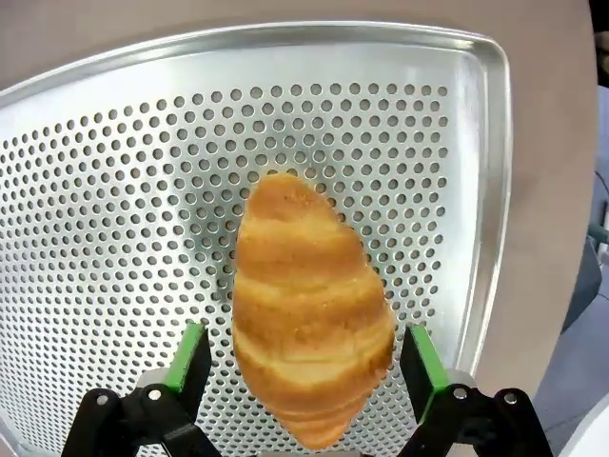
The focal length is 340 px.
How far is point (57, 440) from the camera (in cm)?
20.0
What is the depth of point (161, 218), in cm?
14.6
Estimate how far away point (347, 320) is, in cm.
11.9
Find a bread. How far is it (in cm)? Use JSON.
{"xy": [309, 305], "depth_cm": 11.8}
